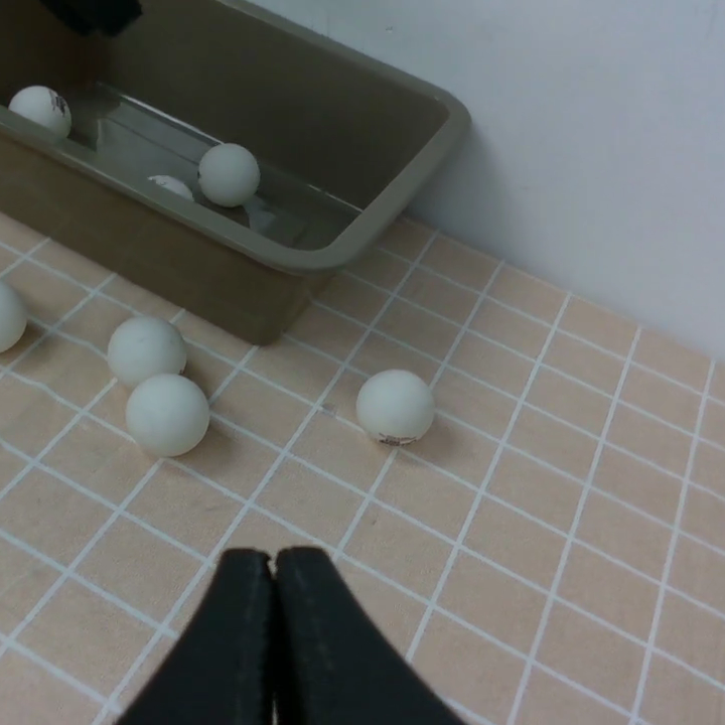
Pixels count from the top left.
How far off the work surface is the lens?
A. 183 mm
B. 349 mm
B
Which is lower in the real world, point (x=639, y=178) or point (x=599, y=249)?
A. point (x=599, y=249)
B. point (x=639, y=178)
A
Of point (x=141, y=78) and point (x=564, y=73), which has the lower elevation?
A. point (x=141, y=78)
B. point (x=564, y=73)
A
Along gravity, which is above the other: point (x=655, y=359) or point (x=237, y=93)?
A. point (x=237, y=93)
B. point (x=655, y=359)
A
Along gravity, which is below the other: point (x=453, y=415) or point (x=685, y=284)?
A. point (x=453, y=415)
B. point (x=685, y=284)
A
